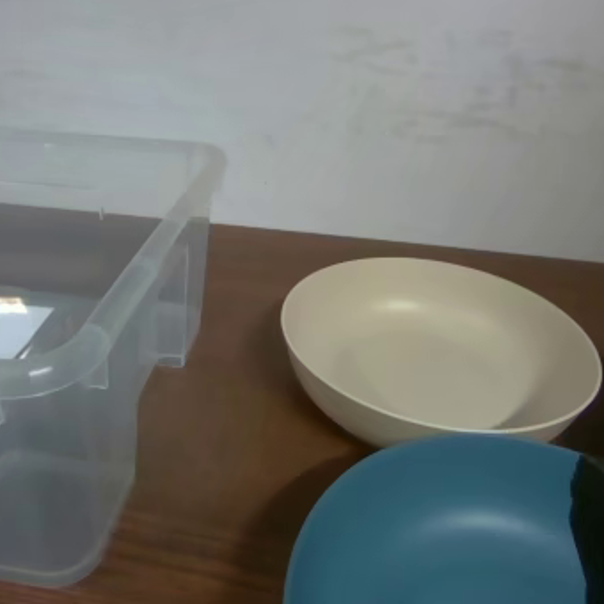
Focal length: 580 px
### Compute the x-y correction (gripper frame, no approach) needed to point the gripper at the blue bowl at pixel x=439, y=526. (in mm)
It's 84 millimetres to the right and 155 millimetres down.

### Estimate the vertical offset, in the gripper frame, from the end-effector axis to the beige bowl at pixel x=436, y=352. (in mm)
It's 156 millimetres down in the gripper's frame.

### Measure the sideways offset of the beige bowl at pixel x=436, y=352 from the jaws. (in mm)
125 millimetres to the right, approximately.

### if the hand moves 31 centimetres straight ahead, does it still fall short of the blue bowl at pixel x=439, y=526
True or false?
false

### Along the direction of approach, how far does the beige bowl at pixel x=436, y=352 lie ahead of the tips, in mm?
Still 300 millimetres.

